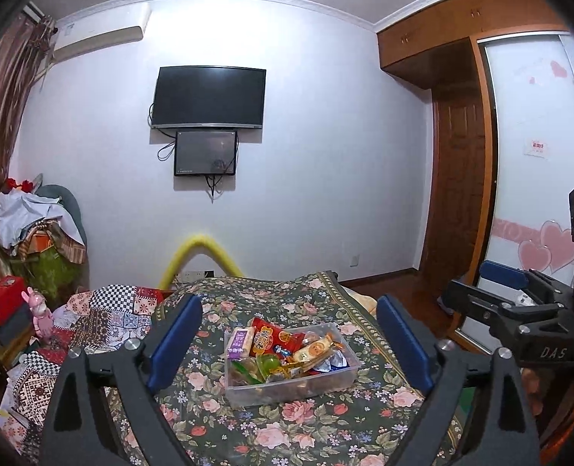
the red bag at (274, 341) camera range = 45cm
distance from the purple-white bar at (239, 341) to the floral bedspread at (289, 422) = 19cm
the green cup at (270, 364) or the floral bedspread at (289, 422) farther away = the green cup
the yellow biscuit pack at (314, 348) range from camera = 40cm
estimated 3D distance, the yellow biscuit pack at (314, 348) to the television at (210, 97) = 146cm
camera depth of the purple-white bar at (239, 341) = 41cm
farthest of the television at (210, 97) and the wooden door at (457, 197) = the wooden door
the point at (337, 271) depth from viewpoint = 198cm
